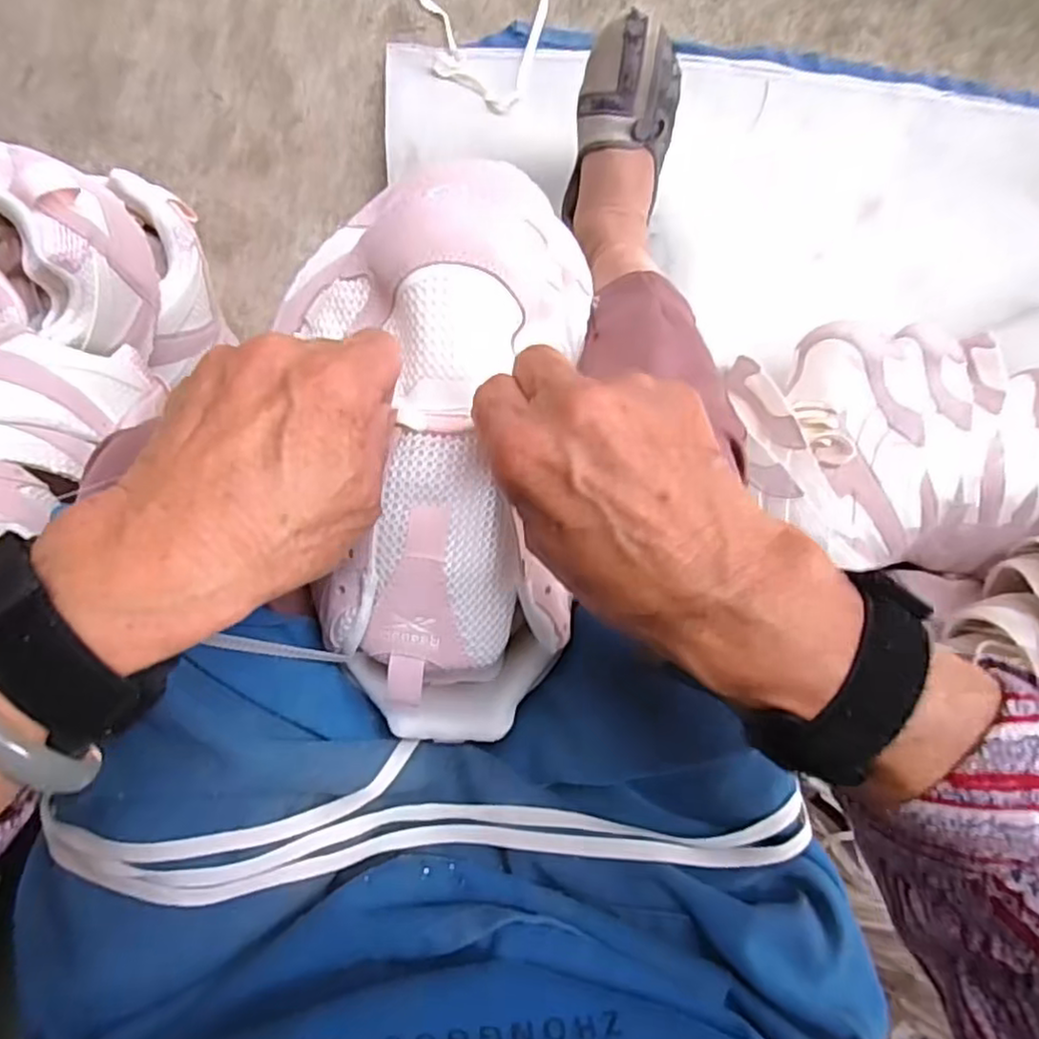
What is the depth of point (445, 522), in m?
0.27
